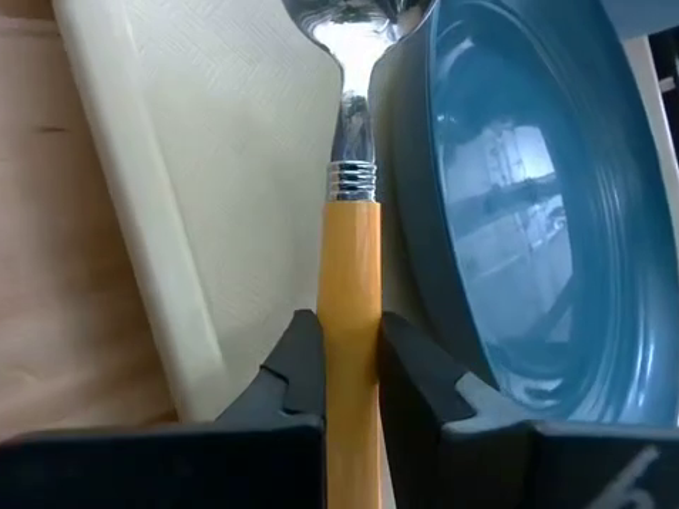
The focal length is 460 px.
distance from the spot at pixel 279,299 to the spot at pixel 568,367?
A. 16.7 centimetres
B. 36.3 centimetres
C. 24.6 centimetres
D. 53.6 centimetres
A.
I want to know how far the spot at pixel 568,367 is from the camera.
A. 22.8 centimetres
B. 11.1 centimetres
A.
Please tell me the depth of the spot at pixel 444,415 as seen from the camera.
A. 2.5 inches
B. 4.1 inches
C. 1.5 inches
A.
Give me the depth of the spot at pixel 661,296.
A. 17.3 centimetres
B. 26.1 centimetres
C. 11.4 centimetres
B.
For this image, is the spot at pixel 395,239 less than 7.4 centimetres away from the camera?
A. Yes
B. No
B.
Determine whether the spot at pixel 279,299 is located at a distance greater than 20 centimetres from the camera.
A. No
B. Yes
A.
